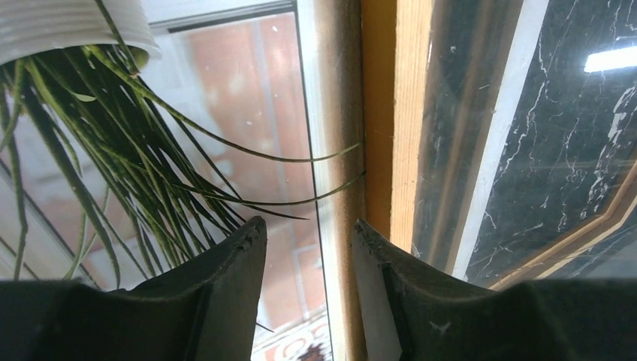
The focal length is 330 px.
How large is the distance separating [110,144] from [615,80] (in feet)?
1.05

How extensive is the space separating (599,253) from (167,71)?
60.9 cm

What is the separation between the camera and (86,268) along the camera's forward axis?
0.12 m

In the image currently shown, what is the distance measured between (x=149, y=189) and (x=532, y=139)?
0.795ft

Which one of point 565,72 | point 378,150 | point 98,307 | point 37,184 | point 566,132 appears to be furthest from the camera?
point 566,132

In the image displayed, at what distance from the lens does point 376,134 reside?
0.460ft

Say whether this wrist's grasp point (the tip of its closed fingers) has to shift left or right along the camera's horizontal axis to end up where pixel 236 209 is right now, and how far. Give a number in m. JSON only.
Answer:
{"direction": "left", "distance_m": 0.030}

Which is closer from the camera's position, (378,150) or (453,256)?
(378,150)

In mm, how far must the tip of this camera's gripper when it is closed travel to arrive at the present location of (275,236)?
20

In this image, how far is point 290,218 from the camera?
15.7 cm

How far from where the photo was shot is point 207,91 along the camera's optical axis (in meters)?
0.11

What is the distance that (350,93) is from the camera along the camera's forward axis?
0.444 feet

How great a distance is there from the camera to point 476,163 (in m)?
0.20

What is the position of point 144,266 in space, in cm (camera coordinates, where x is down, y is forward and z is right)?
(3.4, 13.4, -7.0)

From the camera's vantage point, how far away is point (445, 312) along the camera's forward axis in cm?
4.5

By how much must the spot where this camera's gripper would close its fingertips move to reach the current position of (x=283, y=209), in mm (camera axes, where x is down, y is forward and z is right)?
(-6, 2, -11)

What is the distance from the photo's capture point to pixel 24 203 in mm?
102

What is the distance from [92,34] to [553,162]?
0.30 meters

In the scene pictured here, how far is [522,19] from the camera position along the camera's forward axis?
0.510 feet

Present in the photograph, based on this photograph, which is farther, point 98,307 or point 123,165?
point 123,165

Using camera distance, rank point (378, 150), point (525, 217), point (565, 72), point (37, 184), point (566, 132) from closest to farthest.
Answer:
point (37, 184) < point (378, 150) < point (565, 72) < point (566, 132) < point (525, 217)

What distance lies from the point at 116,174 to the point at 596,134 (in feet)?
1.13

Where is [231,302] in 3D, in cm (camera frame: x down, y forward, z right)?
(3.1, 8.5, -2.1)

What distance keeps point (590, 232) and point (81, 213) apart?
0.51 metres

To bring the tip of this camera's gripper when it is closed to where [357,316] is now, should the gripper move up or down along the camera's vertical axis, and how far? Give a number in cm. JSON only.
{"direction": "down", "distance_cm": 7.8}

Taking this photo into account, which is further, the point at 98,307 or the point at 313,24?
the point at 313,24

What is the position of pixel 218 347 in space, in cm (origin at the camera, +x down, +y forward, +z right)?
(3.8, 7.4, -2.1)
